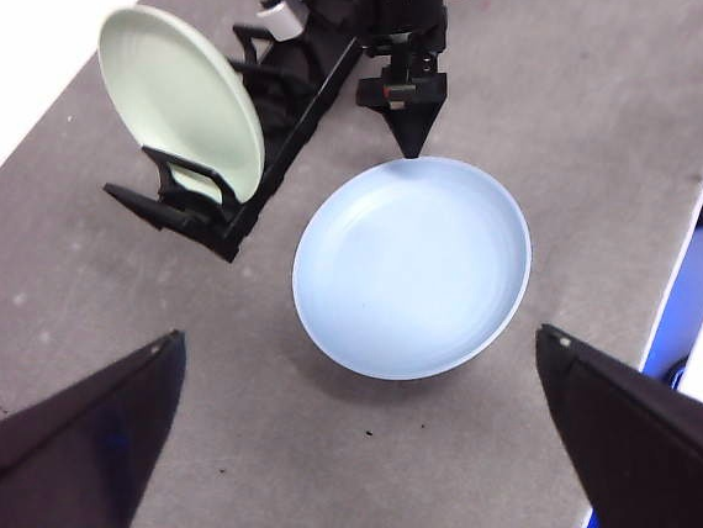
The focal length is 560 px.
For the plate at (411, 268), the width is 20 centimeters.
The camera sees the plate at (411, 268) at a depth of 48 centimeters.
